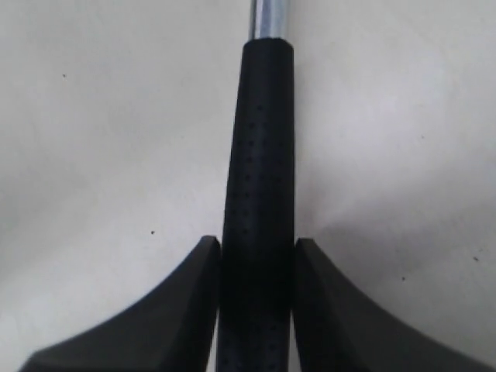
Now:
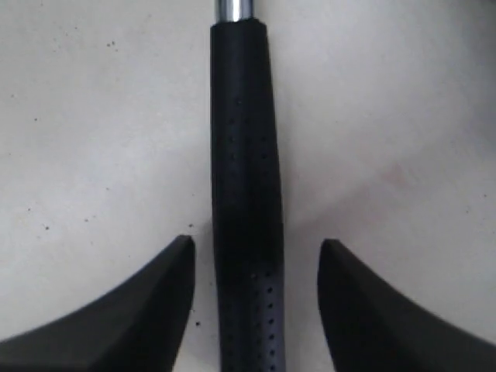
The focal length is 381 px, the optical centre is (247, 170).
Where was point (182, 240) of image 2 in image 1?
on the gripper
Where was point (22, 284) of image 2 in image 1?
out of view
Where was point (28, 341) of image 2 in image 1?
on the gripper
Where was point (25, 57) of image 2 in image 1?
out of view
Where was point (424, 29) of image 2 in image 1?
out of view
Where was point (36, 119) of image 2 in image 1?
out of view
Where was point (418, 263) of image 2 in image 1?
out of view
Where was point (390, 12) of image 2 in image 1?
out of view
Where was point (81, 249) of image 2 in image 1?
out of view
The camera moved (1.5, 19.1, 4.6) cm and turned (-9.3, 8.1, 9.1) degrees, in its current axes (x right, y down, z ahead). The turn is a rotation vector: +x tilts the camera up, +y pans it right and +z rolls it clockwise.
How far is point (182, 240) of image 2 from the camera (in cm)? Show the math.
Same point in image 1: it moves with the camera, so can't triangulate
Depth ≈ 11.1 cm
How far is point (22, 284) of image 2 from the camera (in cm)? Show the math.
Same point in image 1: out of view, so can't triangulate
Depth ≈ 14.6 cm
